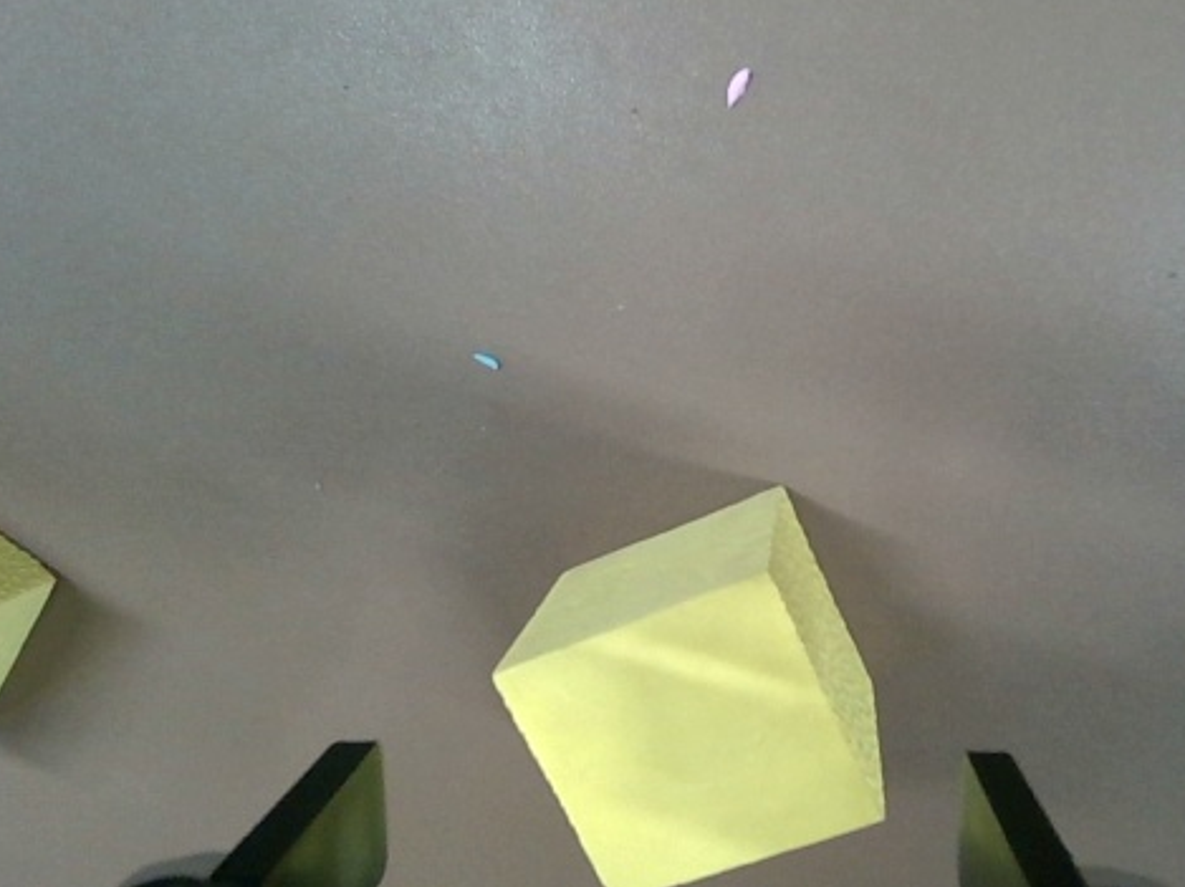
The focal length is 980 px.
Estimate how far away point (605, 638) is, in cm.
20.0
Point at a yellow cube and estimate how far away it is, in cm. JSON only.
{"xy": [691, 724], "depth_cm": 20.2}
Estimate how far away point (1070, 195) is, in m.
0.226
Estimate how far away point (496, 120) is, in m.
0.236
